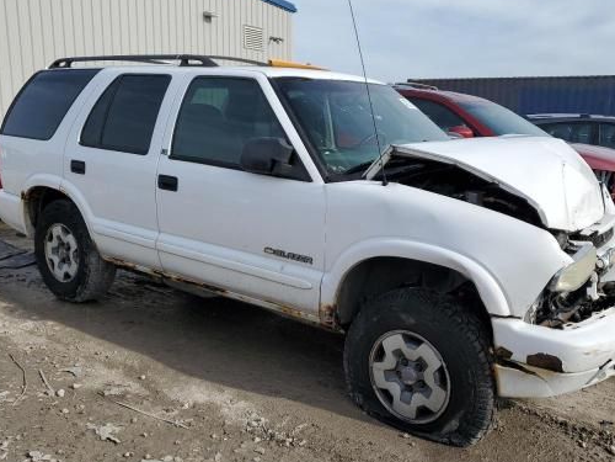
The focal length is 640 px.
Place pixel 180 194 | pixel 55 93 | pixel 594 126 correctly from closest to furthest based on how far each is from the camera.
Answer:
pixel 180 194 → pixel 55 93 → pixel 594 126

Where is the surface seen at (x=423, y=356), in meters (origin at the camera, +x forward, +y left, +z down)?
(3.07, -0.56, 0.60)

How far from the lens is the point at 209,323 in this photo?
15.9 feet

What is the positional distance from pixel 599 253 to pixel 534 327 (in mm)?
879

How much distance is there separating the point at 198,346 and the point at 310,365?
2.68ft

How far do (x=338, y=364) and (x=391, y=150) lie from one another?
5.05ft

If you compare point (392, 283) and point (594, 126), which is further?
point (594, 126)

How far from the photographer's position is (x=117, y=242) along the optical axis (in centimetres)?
454

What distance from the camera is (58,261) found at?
518cm

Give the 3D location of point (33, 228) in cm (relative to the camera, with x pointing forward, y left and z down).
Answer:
(537, 223, -2)

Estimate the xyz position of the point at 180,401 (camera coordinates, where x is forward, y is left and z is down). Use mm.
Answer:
(3579, 702, 938)

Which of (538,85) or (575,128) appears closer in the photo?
(575,128)

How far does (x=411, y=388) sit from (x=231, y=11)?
16191 mm

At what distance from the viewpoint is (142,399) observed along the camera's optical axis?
3.59 meters

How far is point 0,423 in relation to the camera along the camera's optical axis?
3.32m

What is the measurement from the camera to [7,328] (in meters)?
4.68

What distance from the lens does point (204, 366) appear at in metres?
4.06

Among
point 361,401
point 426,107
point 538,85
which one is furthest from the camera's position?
point 538,85

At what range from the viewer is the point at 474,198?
3.18m

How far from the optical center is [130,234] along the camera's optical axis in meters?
4.41

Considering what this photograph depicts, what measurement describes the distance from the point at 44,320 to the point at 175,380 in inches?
60.6

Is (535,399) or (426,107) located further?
(426,107)

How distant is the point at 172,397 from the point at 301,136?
1.62 m
